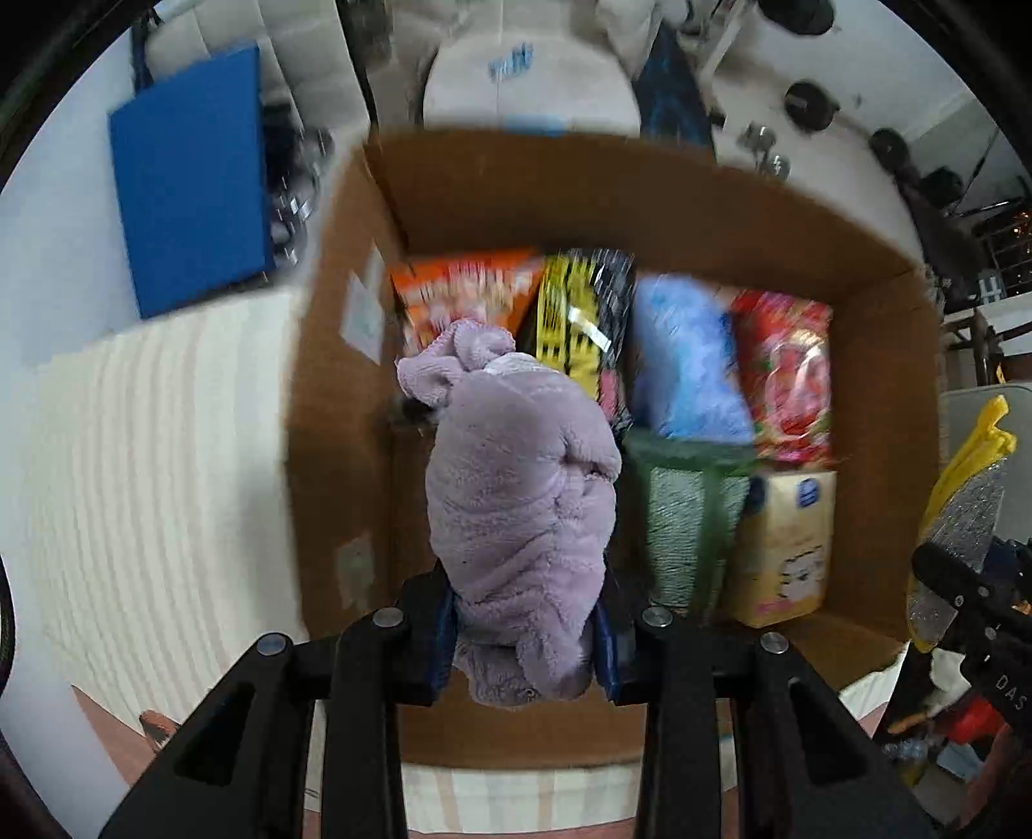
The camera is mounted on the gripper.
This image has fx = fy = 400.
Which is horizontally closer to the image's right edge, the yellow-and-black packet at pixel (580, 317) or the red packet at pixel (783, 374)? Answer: the red packet
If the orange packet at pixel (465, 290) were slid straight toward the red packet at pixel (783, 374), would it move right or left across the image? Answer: right
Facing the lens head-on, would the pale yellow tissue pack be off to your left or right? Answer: left
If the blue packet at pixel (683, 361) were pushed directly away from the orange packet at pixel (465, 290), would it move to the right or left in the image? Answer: right
